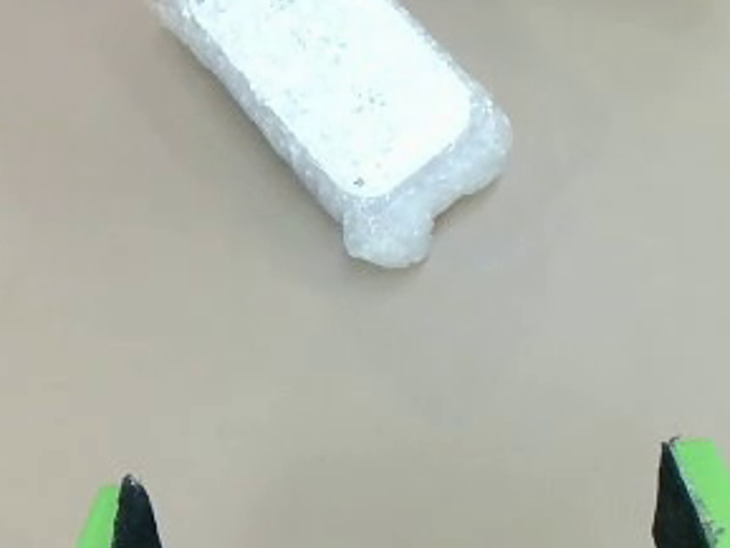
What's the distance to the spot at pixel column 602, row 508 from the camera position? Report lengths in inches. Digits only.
15.8
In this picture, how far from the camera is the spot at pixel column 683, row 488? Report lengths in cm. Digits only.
12.5
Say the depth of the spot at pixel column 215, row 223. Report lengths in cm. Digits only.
42.7
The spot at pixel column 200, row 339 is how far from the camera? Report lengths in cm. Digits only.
41.9
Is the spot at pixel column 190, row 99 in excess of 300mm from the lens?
yes
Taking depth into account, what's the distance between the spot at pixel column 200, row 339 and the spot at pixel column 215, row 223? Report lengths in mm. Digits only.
55
